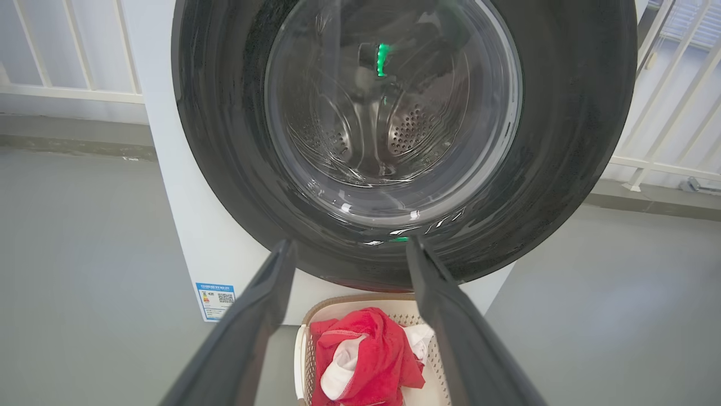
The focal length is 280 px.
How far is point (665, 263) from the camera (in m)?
0.92
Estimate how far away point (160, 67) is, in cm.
30.1
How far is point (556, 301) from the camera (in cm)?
70.5
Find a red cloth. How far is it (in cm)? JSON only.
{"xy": [386, 368], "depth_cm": 38.3}
